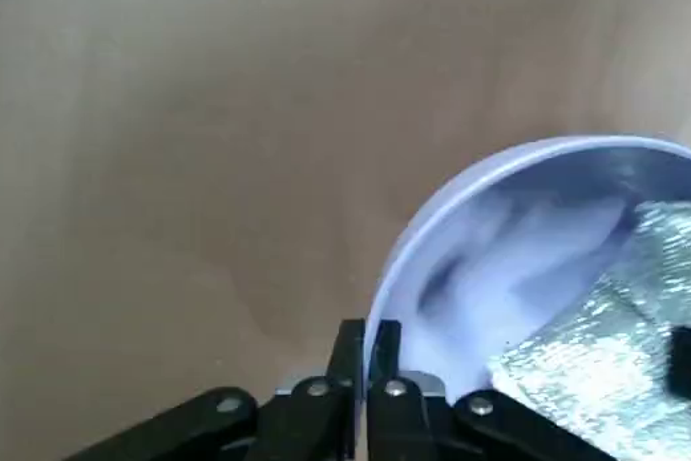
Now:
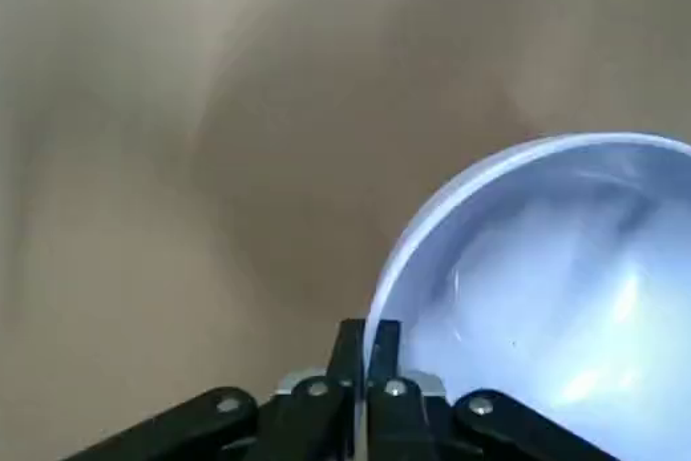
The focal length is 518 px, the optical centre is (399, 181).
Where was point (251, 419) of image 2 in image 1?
on the gripper
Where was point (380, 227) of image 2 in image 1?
[305, 131]
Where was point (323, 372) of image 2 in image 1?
on the gripper
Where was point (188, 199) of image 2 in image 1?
[73, 83]
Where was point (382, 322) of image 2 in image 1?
on the gripper
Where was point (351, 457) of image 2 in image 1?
on the gripper
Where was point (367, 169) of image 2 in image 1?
[290, 59]
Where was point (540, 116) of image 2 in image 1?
[494, 9]
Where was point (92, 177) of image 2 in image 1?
out of view
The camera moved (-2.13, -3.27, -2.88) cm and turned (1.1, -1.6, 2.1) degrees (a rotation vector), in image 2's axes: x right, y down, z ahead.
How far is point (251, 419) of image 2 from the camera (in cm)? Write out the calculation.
Same point in image 1: it moves with the camera, so can't triangulate
Depth by eye: about 10.3 cm
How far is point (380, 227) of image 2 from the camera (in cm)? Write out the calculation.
Same point in image 1: (305, 131)
Lens distortion: small
Corrected for the turn = (305, 131) rotated by (-1.1, 1.6, -2.1) degrees = (318, 144)
Disparity in y = 144 - 227 = -83 px
Pixels from centre = 144 - 181 = -37 px
Depth = (focal length * move down - pixels from centre * move ahead) / disparity = (518 * (-3.27) - (-37) * (-2.88)) / (-83) = (-1693.86 - 106.56) / (-83) = -1800.42 / (-83) = 21.7 cm
